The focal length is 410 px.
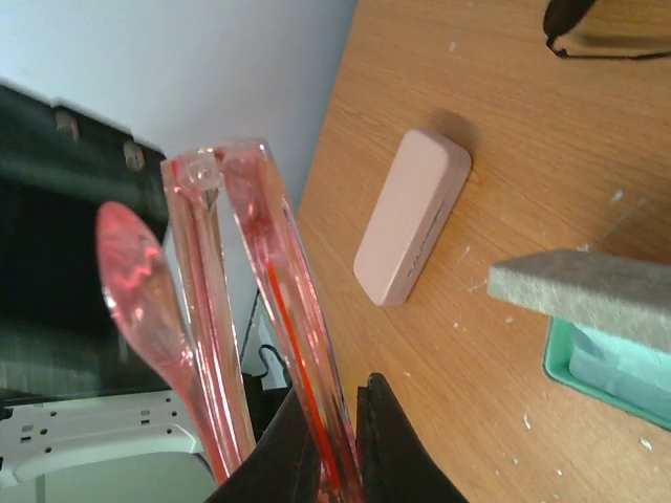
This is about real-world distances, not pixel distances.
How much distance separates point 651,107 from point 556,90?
0.208 feet

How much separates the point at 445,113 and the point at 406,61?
3.72 inches

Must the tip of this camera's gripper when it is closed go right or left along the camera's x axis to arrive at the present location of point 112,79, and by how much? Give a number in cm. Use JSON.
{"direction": "left", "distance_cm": 29.6}

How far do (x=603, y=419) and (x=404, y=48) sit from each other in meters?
0.373

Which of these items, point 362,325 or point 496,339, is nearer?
point 496,339

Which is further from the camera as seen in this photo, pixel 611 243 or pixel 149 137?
pixel 149 137

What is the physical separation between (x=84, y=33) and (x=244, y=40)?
0.650 ft

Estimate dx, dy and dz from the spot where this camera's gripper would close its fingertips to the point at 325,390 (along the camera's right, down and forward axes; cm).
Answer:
(-0.3, -0.6, -1.8)

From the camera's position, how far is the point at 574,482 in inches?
9.78

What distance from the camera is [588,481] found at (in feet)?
0.791

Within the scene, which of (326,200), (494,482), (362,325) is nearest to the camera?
(494,482)

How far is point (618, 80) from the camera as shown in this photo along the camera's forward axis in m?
0.239

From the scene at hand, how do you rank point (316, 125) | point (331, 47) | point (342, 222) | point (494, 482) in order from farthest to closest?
1. point (316, 125)
2. point (331, 47)
3. point (342, 222)
4. point (494, 482)

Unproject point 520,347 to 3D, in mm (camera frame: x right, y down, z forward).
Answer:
(131, 69, 288)

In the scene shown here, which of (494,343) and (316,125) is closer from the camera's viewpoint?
(494,343)

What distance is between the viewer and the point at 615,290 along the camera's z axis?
163 mm

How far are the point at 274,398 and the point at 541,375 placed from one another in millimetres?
350

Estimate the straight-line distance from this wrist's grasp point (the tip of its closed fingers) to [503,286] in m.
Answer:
0.137

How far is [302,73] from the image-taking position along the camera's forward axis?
62.4 cm

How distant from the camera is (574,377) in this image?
0.243m

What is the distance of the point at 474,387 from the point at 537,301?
0.159 metres

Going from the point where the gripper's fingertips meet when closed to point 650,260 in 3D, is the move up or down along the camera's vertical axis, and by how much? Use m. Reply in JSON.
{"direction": "up", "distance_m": 0.027}

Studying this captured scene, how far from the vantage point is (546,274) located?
0.621 feet

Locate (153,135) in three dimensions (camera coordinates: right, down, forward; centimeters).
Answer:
(-26.4, -16.6, 59.3)

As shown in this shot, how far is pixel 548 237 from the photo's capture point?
27.3cm

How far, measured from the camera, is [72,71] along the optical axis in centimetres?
51.6

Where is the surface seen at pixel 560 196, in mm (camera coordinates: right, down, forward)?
(148, -35, 267)
